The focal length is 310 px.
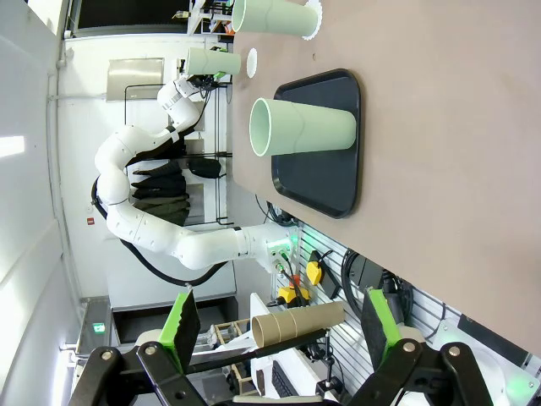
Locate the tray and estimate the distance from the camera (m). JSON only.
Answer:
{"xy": [334, 169], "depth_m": 0.543}

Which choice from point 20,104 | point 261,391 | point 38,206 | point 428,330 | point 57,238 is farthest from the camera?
point 57,238

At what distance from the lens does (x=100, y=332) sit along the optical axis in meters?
3.942

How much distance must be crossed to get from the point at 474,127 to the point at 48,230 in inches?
173.34

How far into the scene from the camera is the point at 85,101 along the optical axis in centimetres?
361.7

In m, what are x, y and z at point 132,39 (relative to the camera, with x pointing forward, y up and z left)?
(3.604, 2.492, 2.020)

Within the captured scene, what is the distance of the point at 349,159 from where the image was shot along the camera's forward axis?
0.500m

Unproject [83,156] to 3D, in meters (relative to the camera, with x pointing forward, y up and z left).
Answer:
(3.782, 0.801, 2.727)

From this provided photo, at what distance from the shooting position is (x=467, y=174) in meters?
0.298

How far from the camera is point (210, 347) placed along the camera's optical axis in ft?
11.167

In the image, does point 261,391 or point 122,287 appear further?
point 122,287

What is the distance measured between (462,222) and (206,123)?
4175mm

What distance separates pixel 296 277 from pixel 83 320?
450.7cm

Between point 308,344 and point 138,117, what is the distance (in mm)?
3969

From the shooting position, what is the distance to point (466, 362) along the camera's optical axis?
93mm

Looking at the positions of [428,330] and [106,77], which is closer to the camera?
[428,330]

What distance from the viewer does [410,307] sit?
0.566m

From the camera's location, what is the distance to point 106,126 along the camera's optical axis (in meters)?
3.785
